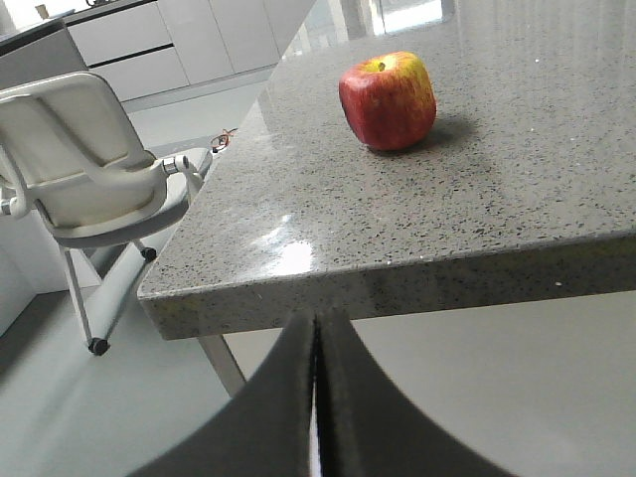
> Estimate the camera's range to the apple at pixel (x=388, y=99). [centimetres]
Around 34.8 centimetres
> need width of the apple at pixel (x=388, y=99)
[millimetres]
Around 65 millimetres
